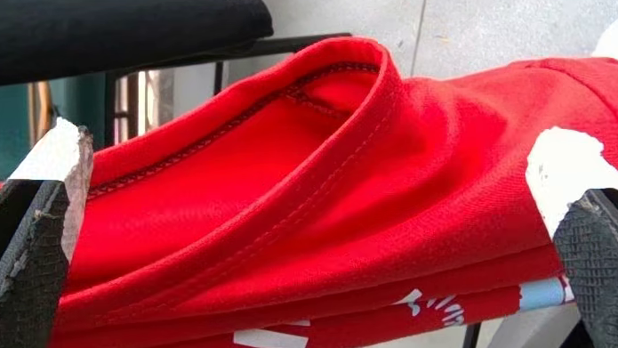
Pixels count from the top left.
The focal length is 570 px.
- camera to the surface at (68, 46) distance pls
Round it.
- 47 centimetres.
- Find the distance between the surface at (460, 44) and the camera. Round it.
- 106 centimetres.
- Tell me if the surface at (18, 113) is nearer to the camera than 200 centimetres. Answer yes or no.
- Yes.
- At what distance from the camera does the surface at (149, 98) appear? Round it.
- 149 centimetres.
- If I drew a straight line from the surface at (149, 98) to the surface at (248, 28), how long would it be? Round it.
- 100 centimetres.
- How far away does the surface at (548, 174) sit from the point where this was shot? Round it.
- 12 centimetres.
